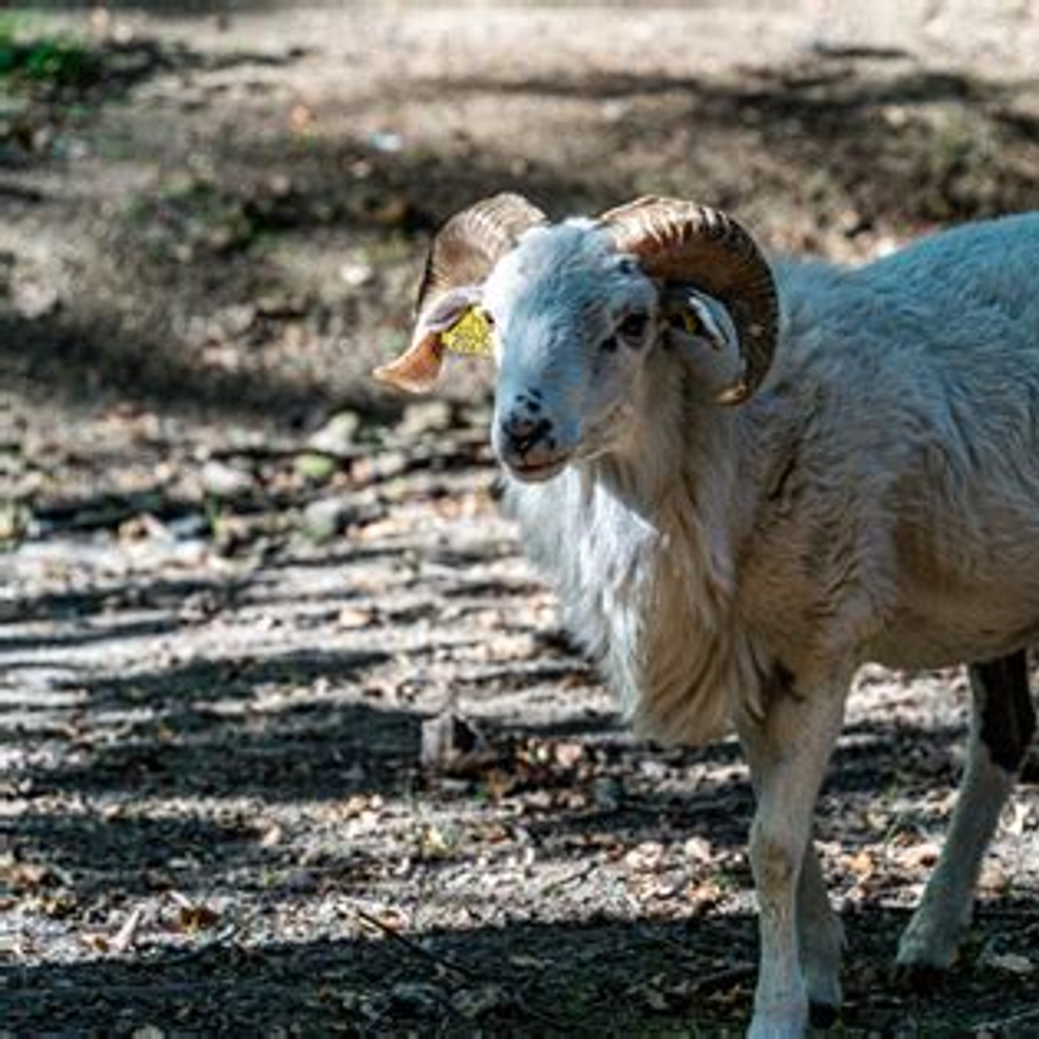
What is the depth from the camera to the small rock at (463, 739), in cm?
1654.7
